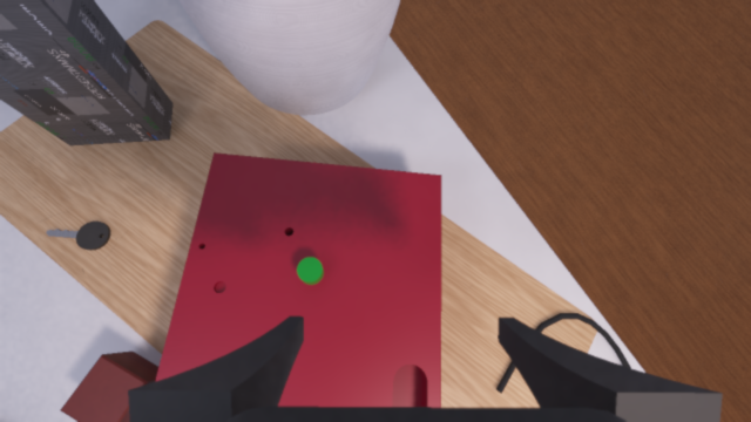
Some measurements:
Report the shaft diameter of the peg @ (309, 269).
1.7 cm
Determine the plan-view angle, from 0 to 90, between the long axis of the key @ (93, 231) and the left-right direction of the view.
15 deg
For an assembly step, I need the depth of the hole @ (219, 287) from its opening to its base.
0.4 cm
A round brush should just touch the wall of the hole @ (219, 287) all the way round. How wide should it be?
0.8 cm
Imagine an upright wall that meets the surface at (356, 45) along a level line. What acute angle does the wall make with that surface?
5 deg
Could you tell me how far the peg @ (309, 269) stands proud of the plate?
1.4 cm
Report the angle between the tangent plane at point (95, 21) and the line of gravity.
0 deg
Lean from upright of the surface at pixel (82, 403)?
90 deg
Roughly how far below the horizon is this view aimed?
70 deg
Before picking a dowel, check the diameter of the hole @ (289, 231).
0.7 cm
